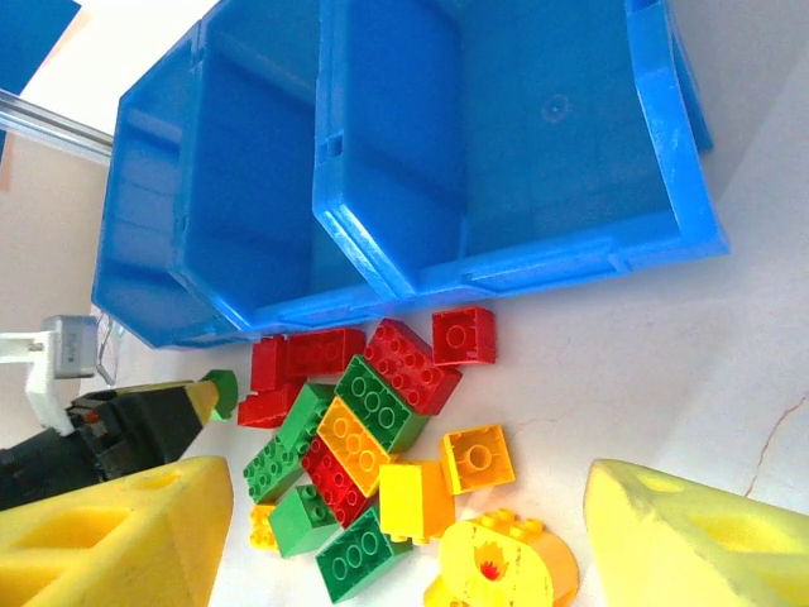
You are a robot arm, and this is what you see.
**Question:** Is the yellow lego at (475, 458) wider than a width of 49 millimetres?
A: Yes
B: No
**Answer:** B

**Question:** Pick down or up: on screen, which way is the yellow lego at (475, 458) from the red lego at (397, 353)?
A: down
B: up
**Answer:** A

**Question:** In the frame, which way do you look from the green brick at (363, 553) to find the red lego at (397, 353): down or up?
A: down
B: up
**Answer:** B

